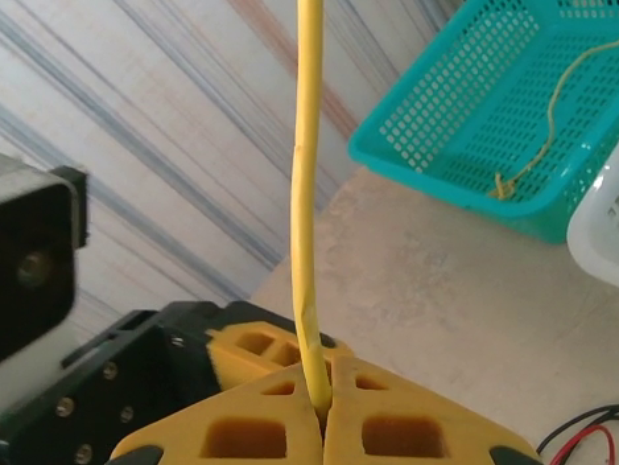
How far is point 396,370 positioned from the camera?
0.50 metres

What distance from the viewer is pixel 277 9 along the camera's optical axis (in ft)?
2.18

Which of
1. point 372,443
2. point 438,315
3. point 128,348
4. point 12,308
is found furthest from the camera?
point 438,315

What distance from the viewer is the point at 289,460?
0.207 ft

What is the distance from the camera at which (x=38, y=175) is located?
12.3cm

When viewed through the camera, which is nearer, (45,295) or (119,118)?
(45,295)

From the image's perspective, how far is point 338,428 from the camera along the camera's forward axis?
0.07 metres

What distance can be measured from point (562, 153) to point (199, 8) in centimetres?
44.6

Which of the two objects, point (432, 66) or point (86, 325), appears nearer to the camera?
point (432, 66)

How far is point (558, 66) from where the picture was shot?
58.6cm

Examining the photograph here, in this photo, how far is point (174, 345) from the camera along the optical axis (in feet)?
0.54

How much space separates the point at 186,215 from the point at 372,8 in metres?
0.40

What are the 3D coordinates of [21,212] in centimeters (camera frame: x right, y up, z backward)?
(-6.4, 0.5, -11.8)

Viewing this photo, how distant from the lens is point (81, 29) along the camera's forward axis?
561 millimetres

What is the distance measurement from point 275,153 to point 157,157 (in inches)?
6.46

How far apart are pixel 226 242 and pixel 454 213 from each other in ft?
1.07

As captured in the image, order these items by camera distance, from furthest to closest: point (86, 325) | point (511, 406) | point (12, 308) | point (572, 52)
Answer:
point (86, 325)
point (572, 52)
point (511, 406)
point (12, 308)

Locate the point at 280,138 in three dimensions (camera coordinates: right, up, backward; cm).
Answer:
(-4.1, 13.3, -72.7)

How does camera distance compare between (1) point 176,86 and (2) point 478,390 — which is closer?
(2) point 478,390

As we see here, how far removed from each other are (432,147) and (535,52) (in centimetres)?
18.3

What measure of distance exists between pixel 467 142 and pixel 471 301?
21.3 cm

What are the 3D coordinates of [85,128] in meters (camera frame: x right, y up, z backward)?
(-0.258, 0.119, -0.596)

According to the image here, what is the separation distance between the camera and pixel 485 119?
612 millimetres
